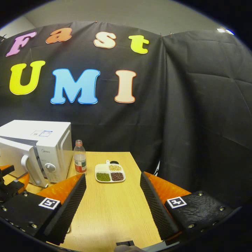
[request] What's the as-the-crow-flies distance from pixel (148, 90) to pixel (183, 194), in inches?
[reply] 35.1 inches
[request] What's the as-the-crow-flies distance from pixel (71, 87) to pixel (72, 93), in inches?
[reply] 2.2 inches
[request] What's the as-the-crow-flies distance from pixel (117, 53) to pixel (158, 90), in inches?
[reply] 19.2 inches
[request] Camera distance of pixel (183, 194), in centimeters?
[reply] 8.0 centimeters
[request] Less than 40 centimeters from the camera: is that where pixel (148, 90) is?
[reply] No
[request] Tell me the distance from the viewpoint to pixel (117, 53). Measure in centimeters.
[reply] 72.8 centimeters
